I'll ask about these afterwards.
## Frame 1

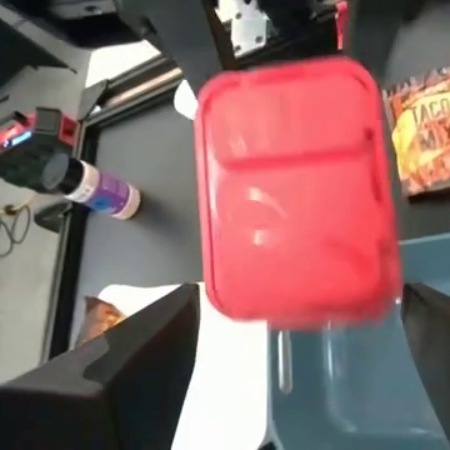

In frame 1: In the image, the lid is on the right.
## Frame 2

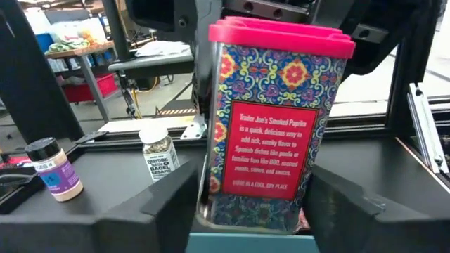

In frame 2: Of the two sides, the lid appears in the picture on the left.
